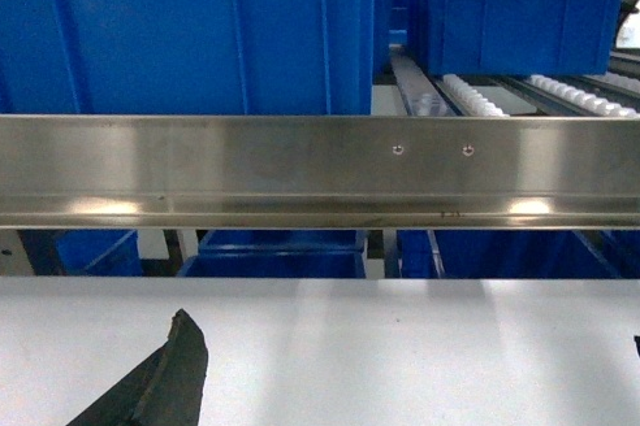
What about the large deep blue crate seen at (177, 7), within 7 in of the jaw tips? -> no
